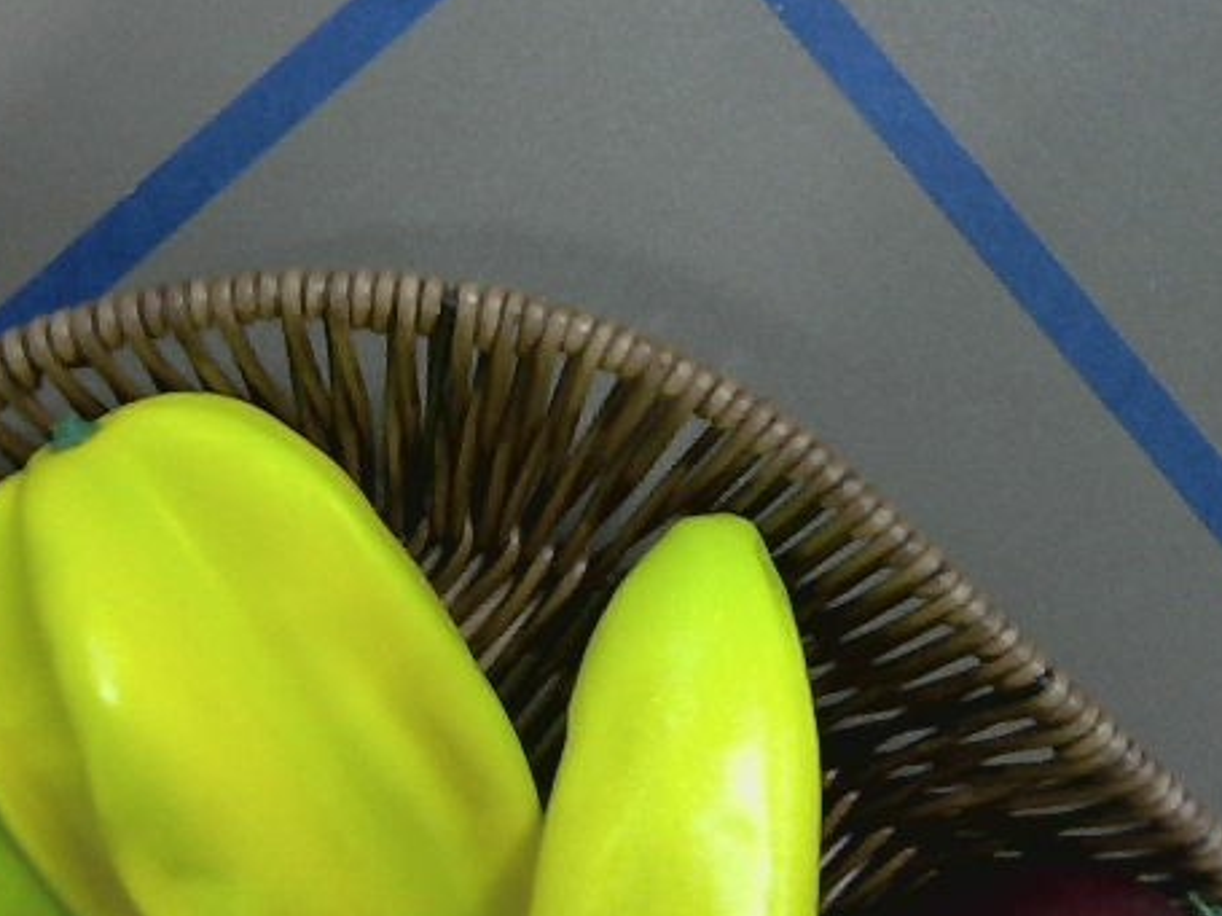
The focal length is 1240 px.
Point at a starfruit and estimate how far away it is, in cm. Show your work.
Position in the image: (216, 699)
Endpoints: (54, 886), (437, 599)
Span in pixels = √((437 - 54)² + (886 - 599)²) = 479 px
Physical span ≈ 6.0 cm
Distance from the camera = focal length · physical span / span in pixels = 1240 · 6.0 / 479 = 15.5 cm
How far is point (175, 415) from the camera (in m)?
0.157
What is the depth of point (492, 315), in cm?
18.7
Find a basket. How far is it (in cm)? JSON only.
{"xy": [525, 436], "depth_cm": 19.7}
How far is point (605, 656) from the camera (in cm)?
15.8
